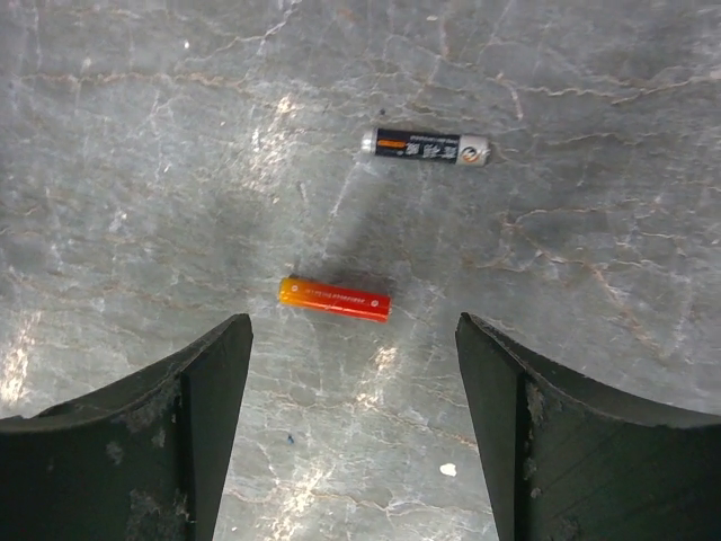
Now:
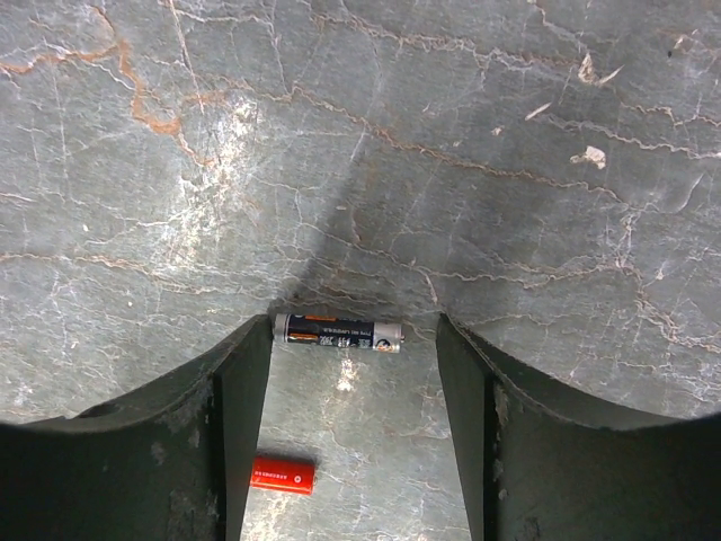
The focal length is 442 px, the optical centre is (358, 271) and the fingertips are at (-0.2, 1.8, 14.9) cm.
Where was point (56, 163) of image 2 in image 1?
out of view
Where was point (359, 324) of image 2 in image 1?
[445, 135]
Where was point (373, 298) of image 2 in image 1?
[458, 114]
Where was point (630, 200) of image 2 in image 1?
out of view
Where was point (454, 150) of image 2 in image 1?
out of view
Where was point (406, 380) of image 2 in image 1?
[486, 205]
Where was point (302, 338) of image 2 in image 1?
[390, 146]
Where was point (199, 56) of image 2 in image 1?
out of view
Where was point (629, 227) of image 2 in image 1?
out of view
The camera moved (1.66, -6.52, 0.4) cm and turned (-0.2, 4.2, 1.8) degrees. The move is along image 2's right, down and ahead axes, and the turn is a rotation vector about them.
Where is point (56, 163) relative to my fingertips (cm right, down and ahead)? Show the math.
Match in image 1: out of view, so can't triangulate
Depth ≈ 14.2 cm
Right of the camera = (x - centre x) × depth / focal length = (56 - 358) × 14.2 / 442 = -9.7 cm
Down from the camera = (y - centre y) × depth / focal length = (163 - 271) × 14.2 / 442 = -3.5 cm
From the fingertips = (right, down, depth) - fingertips = (-9.7, -3.5, 14.2) - (-0.2, 1.8, 14.9) = (-9.5, -5.3, -0.7) cm
If I closed now, would that point be between the fingertips? no
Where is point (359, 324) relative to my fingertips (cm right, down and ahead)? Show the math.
Match in image 1: (445, 135)
Lens distortion: small
With the camera's turn undone = (445, 135) rotated by (0.2, -4.2, -1.8) degrees = (408, 133)
Disparity in y = 133 - 324 = -191 px
Pixels from centre = 133 - 271 = -138 px
Depth = (focal length × move down - pixels from centre × move ahead) / disparity = (442 × (-6.52) - (-138) × 0.4) / (-191) = (-2881.84 - (-55.2)) / (-191) = -2826.64 / (-191) = 14.8 cm
Right of the camera = (x - centre x) × depth / focal length = (359 - 358) × 14.8 / 442 = 0.0 cm
Down from the camera = (y - centre y) × depth / focal length = (324 - 271) × 14.8 / 442 = 1.8 cm
From the fingertips = (right, down, depth) - fingertips = (0.0, 1.8, 14.8) - (-0.2, 1.8, 14.9) = (0.2, 0.0, -0.1) cm
If I closed now, would that point be between the fingertips? yes
